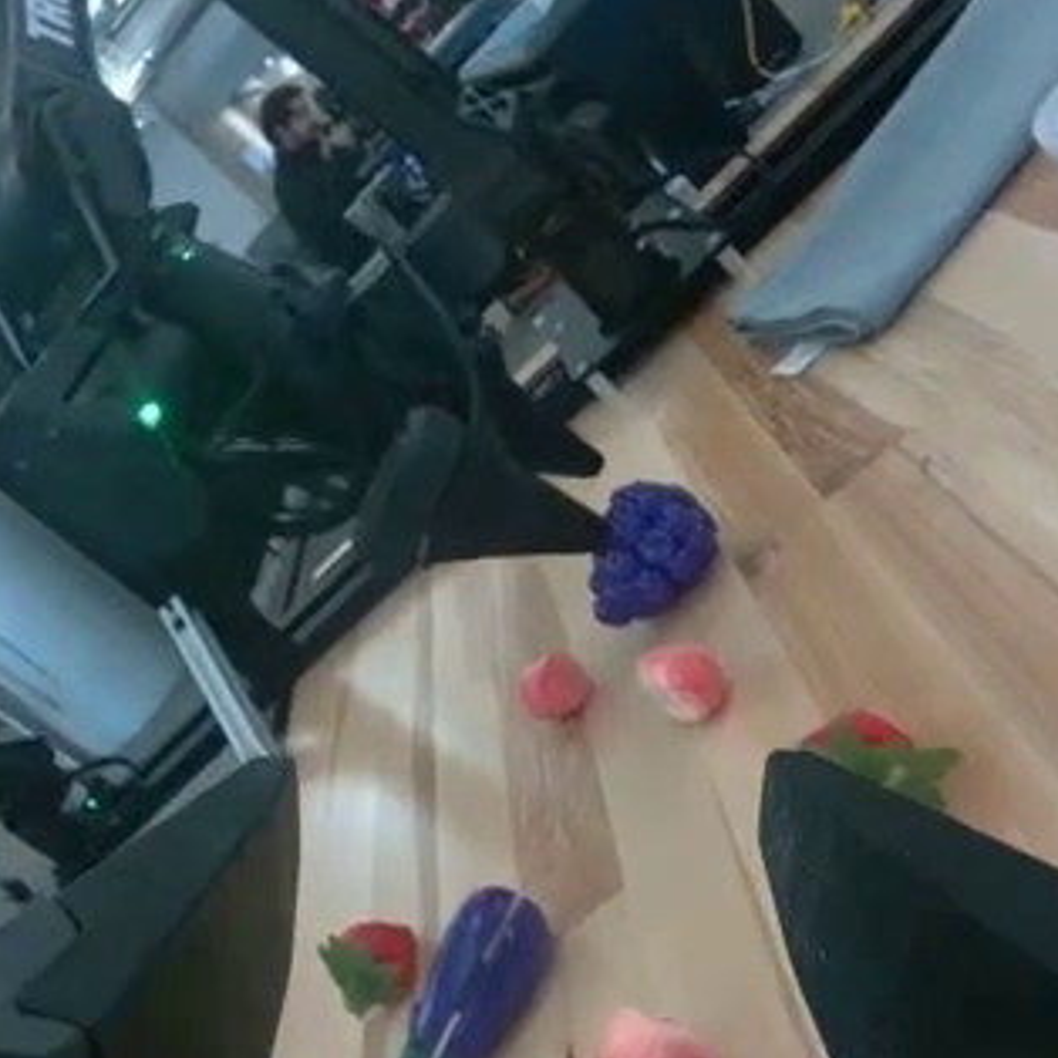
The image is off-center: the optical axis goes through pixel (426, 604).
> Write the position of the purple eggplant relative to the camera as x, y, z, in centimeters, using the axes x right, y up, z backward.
(2.3, -11.4, -37.2)
